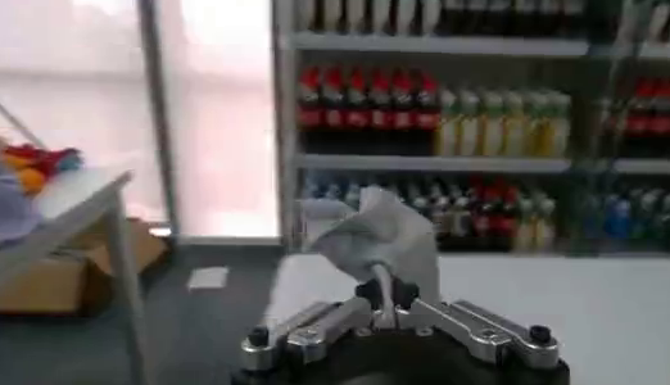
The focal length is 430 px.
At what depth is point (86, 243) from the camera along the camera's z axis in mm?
1892

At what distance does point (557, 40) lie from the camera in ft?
4.08

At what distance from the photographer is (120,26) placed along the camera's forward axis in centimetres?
181.0

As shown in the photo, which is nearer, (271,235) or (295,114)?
(295,114)

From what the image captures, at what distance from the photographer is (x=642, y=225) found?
1.37 metres

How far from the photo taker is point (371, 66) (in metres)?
1.52

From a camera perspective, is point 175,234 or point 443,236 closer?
point 443,236

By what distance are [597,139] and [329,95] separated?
809mm

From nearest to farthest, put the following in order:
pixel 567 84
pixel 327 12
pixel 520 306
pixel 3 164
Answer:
pixel 520 306 < pixel 3 164 < pixel 327 12 < pixel 567 84

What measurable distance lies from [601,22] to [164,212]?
6.264 ft

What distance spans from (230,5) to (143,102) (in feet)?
1.90

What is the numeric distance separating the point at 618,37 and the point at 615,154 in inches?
13.01

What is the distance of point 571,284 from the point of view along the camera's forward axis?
0.55 metres

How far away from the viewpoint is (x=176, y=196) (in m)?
2.04

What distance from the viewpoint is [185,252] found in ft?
7.04

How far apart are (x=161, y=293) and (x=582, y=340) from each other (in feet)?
5.67

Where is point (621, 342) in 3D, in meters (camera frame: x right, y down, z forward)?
(0.316, 0.165, 0.446)

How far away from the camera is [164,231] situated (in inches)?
83.07

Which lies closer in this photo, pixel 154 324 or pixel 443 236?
pixel 443 236

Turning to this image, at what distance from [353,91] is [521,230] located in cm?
72.4

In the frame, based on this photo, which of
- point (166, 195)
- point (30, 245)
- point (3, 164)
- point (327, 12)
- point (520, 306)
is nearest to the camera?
point (520, 306)

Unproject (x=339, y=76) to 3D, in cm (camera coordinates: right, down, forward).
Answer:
(1.6, -37.9, 137.8)

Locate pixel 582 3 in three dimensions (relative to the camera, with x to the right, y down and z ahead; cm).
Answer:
(73.7, -56.5, 120.3)
